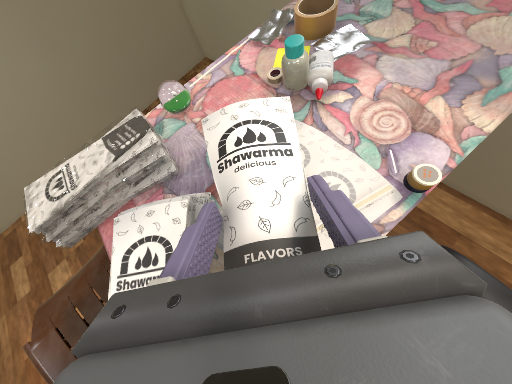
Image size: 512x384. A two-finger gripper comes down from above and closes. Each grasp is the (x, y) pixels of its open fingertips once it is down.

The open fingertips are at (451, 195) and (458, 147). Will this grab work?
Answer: No

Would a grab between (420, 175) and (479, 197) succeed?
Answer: No

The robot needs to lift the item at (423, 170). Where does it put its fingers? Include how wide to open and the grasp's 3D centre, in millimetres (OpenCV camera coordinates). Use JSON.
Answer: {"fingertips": [[401, 168], [436, 195]], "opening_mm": 54, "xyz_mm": [234, -15, 275]}

